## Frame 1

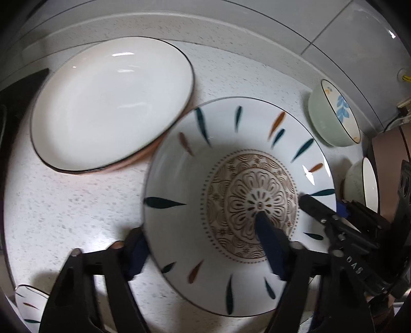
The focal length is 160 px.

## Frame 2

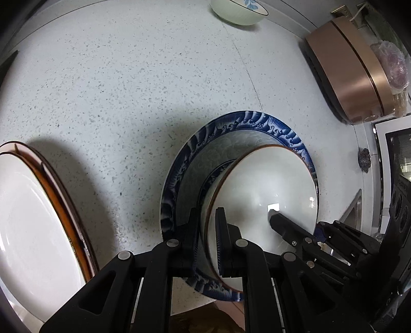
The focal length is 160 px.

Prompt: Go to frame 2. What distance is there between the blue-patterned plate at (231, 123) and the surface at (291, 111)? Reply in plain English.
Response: roughly 6.2 in

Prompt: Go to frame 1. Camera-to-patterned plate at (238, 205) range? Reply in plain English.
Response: That's 4.9 in.

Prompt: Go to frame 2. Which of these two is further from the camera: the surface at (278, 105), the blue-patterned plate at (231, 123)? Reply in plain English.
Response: The surface at (278, 105) is further.

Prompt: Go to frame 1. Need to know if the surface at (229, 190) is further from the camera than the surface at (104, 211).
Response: Yes

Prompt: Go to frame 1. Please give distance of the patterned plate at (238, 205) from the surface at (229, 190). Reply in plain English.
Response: Best guess: 0.6 in.

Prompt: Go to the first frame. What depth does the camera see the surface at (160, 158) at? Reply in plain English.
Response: Roughly 3.8 in from the viewpoint.

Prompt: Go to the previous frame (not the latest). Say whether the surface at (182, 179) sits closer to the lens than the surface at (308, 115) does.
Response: Yes

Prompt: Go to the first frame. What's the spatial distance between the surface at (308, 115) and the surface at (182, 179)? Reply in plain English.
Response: About 8.6 in.

